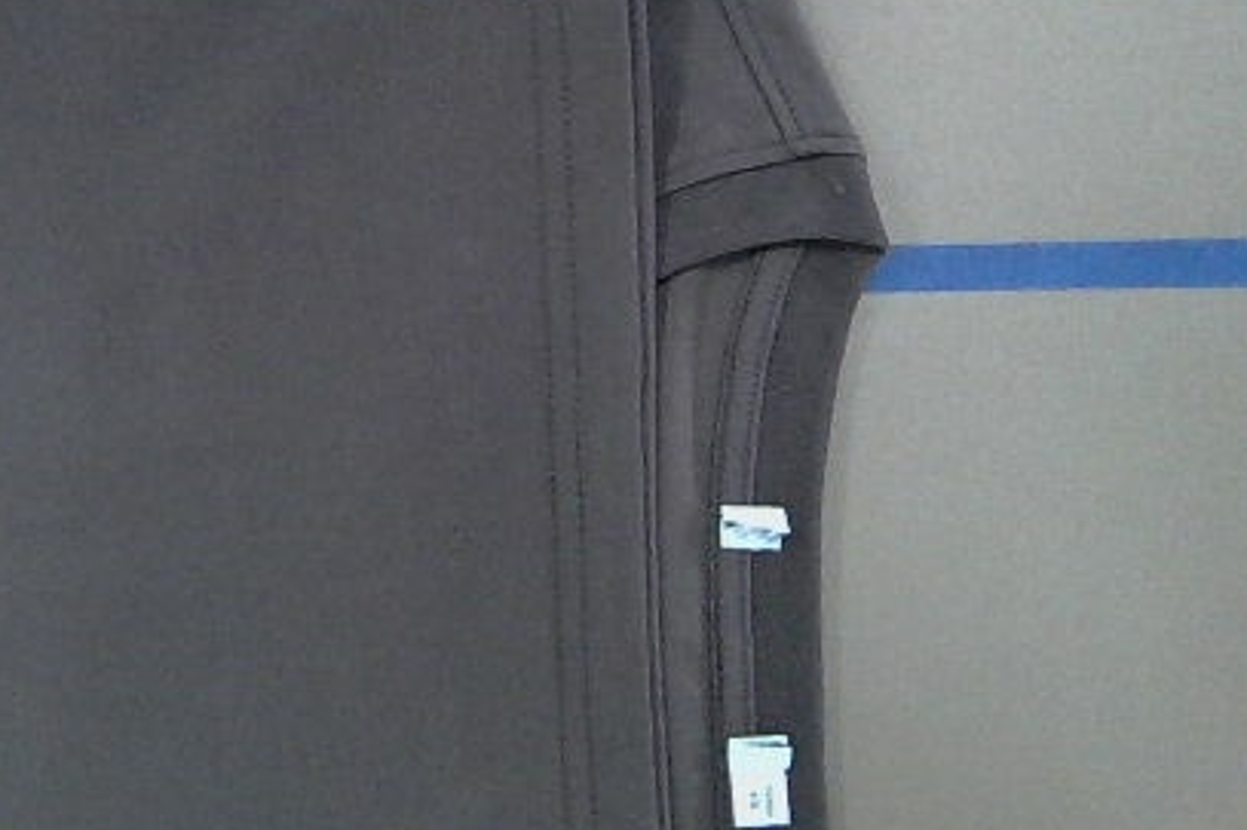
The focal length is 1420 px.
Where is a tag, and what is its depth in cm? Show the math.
Position in the image: (755, 761)
Edge pixels: (759, 736), (759, 825)
Size in the image = 825 - 736 = 89 px
Real size ≈ 1.9 cm
Distance = focal length * real size / size in the image = 1420 * 1.9 / 89 = 30.3 cm
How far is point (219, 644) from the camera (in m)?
0.315
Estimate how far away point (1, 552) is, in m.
0.322
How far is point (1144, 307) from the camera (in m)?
0.289
